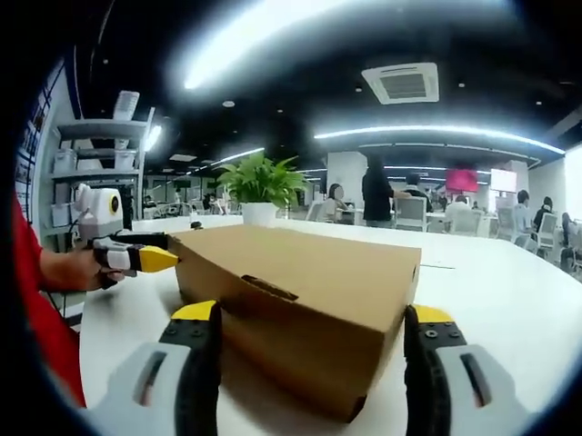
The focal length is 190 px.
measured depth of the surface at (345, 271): 12 cm
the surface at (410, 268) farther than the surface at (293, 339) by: 4 cm
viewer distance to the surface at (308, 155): 515 cm
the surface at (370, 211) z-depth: 228 cm
